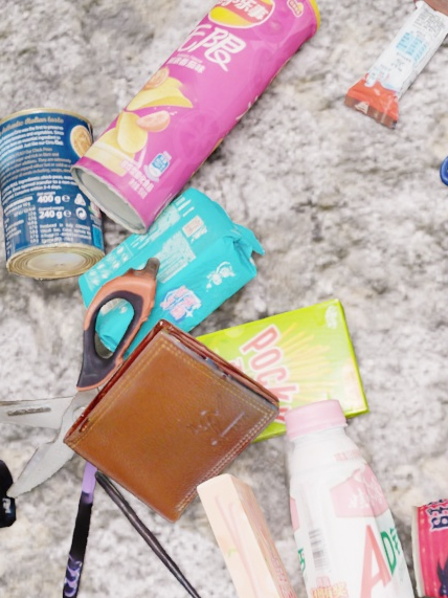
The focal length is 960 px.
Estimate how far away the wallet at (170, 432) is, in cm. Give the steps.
Edge pixels: (226, 361), (121, 487)
True size: about 11.0 cm
Size in pixels = sqrt((226 - 121)^2 + (487 - 361)^2) = 164 px
Depth = focal length * true size / size in pixels = 960 * 11.0 / 164 = 64.4 cm
